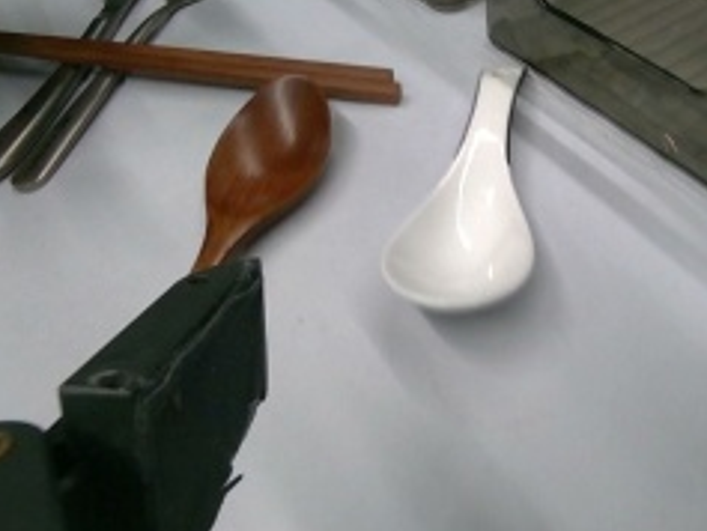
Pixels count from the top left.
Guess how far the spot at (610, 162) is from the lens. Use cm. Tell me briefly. Looks like 21.3 centimetres.
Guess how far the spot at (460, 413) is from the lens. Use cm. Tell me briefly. Looks like 16.7 centimetres.
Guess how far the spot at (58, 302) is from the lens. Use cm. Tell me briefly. Looks like 21.9 centimetres.
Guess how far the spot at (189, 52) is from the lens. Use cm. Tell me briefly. Looks like 28.3 centimetres.
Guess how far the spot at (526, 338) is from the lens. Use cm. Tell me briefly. Looks like 17.7 centimetres.
